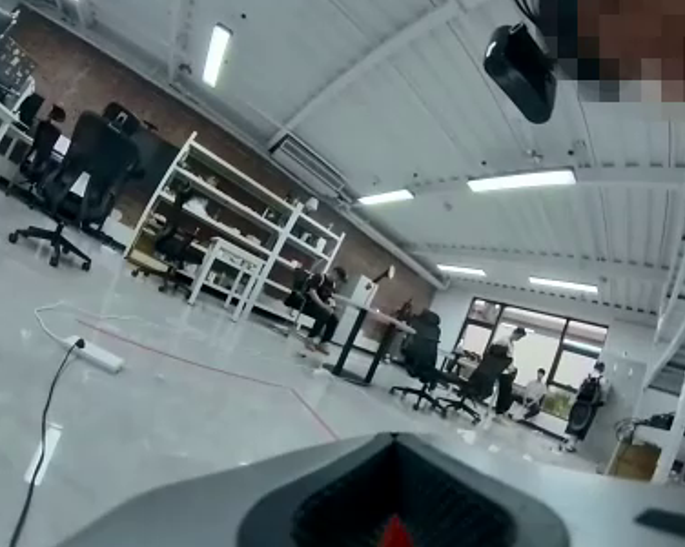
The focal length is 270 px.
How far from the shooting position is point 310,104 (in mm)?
3154

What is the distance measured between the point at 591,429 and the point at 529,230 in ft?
11.52

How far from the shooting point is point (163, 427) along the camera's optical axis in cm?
72.5

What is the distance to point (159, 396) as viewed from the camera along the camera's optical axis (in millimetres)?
881

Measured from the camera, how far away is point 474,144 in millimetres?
2659

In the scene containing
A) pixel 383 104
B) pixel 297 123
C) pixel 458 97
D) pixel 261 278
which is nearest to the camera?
pixel 458 97

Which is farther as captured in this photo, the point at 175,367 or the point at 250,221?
the point at 250,221

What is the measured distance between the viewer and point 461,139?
8.833 feet

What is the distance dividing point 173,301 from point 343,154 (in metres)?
3.14

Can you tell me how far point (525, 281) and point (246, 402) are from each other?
508.3cm

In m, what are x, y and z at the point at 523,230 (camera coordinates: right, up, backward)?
(2.694, 0.703, -3.553)

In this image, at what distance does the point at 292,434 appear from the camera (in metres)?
1.05

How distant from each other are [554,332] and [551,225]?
2.39 meters

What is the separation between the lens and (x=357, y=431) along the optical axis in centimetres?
136.1

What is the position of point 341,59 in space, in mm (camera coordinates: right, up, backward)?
(-87, 2169, -2452)

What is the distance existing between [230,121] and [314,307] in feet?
11.40

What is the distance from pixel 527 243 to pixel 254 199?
15.086ft

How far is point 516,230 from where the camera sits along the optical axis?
3.65m

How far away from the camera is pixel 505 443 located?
2165 millimetres

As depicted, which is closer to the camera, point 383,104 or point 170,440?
point 170,440

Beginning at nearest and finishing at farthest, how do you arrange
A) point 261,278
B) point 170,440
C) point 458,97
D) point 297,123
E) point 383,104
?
point 170,440 < point 458,97 < point 383,104 < point 297,123 < point 261,278

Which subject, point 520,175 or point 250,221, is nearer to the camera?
point 520,175

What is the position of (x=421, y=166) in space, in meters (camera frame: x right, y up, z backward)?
(1.040, 1.480, -3.536)
